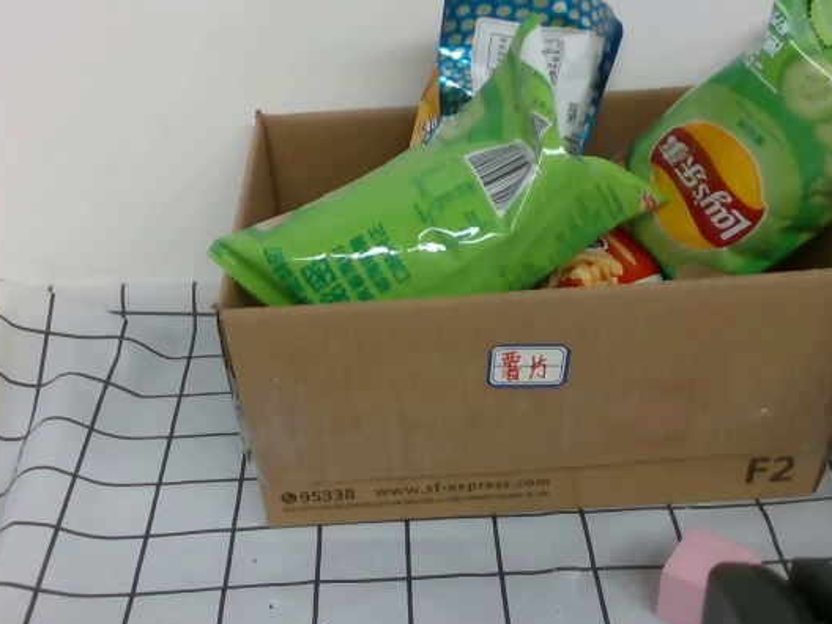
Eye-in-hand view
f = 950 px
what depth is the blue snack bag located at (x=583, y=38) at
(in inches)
Approximately 20.5 inches.

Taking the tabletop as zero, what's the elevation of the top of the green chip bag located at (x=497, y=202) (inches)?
It reaches 8.8 inches.

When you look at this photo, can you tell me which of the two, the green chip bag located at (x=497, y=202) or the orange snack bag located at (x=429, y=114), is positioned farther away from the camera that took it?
It would be the orange snack bag.

